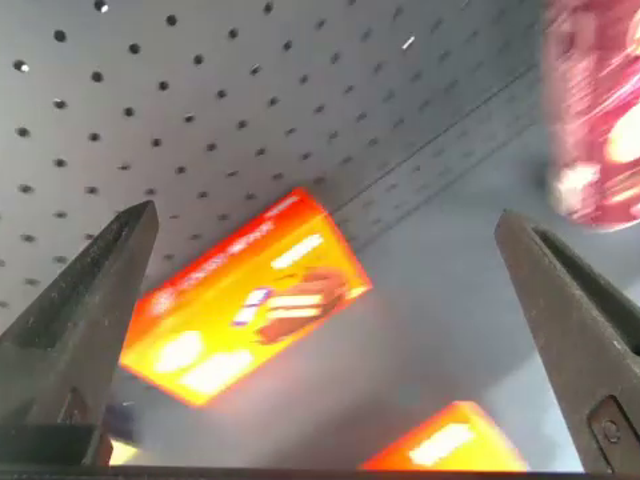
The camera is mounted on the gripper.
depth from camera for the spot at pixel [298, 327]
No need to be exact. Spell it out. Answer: Three hundred fifty-one millimetres
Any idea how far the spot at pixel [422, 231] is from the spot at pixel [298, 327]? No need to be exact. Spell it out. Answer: One hundred thirty-five millimetres
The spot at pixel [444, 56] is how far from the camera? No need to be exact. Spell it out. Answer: Three hundred twenty-three millimetres
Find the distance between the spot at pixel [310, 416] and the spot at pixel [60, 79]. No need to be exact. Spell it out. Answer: Two hundred sixty-nine millimetres
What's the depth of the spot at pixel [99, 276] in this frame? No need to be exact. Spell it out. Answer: Eighty-nine millimetres
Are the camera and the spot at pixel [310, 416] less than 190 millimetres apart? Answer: Nope
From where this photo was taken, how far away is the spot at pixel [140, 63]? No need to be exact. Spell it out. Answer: Two hundred thirty millimetres
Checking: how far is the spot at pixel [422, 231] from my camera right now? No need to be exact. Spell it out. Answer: Three hundred eighty-two millimetres
